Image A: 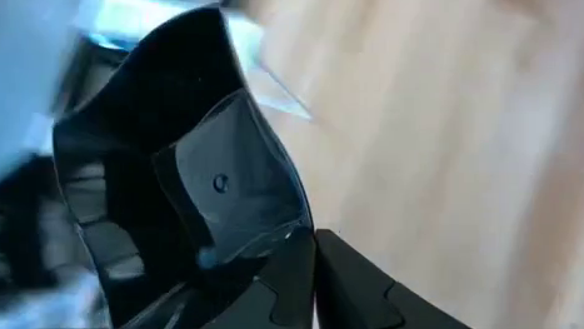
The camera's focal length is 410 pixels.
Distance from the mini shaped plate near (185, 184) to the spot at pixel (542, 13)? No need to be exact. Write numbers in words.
Three hundred thirty millimetres.
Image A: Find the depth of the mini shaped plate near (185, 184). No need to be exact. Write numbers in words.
One hundred fifty-one millimetres.
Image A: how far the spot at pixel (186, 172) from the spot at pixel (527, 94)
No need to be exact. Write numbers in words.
Two hundred ninety-two millimetres.
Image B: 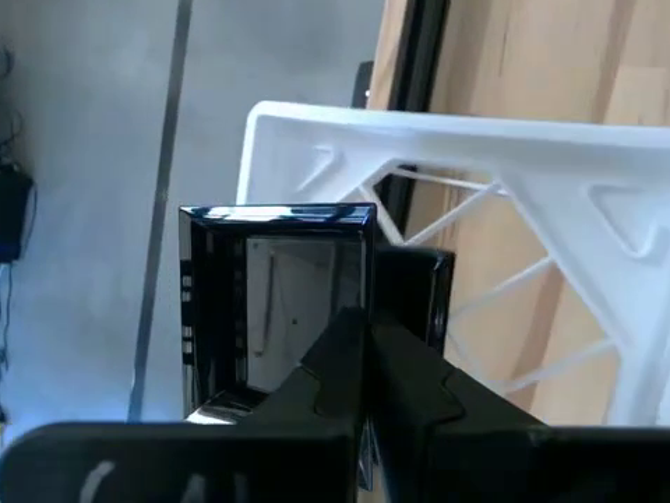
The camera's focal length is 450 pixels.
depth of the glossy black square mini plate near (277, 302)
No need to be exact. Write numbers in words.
One hundred twenty-six millimetres.
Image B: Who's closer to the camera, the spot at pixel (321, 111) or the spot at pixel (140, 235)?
The spot at pixel (321, 111).
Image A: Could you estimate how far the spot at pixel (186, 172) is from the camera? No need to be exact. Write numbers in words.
One hundred fifty millimetres.
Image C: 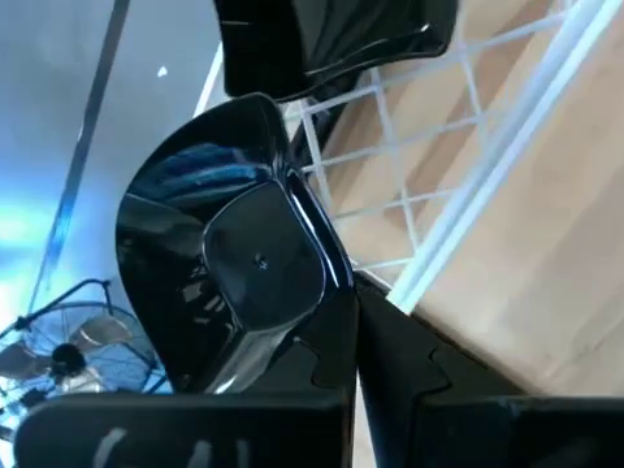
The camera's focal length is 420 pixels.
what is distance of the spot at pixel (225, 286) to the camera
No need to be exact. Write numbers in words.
One hundred thirty-five millimetres.
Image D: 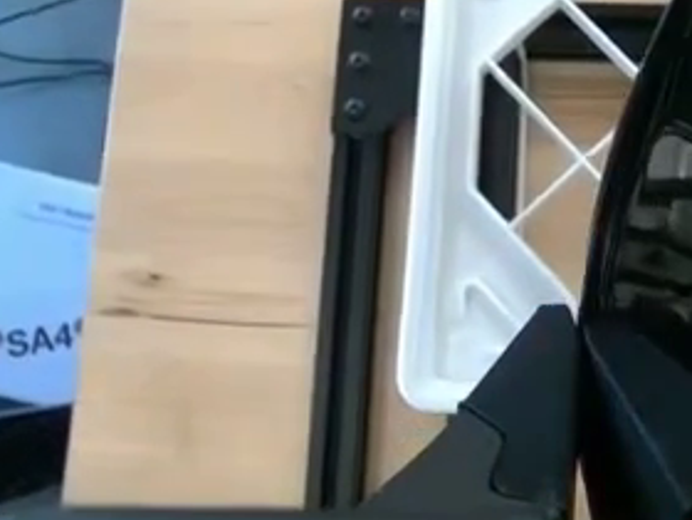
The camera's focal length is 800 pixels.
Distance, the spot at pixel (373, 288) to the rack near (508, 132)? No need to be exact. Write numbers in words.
Eighty-five millimetres.
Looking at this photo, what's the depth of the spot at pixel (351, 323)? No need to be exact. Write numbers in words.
Three hundred thirty-seven millimetres.
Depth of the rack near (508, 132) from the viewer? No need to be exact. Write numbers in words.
Three hundred twenty-nine millimetres.
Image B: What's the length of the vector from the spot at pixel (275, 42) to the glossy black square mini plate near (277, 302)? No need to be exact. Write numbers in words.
One thousand four hundred eighty-two millimetres.
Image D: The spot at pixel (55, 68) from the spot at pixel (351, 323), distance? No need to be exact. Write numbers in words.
One thousand one hundred three millimetres.
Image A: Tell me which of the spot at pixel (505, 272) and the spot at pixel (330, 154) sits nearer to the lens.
The spot at pixel (505, 272).
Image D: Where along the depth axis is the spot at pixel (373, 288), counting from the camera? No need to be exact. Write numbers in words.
Three hundred thirty-five millimetres.
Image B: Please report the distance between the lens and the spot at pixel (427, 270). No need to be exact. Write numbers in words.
One hundred fifteen millimetres.
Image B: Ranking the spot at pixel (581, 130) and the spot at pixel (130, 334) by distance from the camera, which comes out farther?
The spot at pixel (130, 334).
